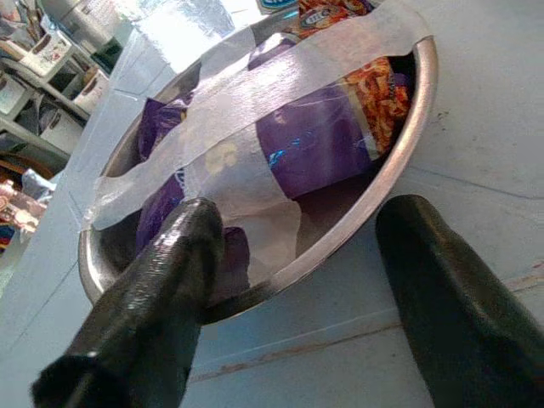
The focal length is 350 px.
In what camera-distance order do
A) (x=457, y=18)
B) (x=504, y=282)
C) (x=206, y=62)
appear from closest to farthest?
(x=504, y=282) → (x=457, y=18) → (x=206, y=62)

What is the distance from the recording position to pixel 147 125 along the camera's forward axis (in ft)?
0.575

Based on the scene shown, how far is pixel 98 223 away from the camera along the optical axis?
15.4 centimetres

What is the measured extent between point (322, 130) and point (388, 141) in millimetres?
20

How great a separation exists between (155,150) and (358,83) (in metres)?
0.096

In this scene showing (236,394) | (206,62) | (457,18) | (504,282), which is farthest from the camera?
(206,62)

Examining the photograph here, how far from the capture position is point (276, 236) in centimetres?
11.2

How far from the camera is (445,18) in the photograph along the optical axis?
0.143 m

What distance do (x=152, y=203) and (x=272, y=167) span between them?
54 mm

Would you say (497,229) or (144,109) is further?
(144,109)

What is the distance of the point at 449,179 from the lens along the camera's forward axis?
0.105 metres

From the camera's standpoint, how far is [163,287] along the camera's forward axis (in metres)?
0.063

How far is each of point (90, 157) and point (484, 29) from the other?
0.326 meters

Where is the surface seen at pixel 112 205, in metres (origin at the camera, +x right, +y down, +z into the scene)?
(-0.071, 0.002, 0.152)

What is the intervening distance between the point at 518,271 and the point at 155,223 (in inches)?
4.48

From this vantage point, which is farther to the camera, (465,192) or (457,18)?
(457,18)

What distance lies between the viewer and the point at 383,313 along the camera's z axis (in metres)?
0.093

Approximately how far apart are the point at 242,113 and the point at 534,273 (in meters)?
0.095

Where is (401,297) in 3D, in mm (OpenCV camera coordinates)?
(34, 25, 89)

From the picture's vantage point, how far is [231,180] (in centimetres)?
11.6

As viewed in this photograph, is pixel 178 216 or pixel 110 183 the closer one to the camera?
pixel 178 216

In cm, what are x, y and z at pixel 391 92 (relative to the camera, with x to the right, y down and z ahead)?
(3.6, -3.3, 10.3)

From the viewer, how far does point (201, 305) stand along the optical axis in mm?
79
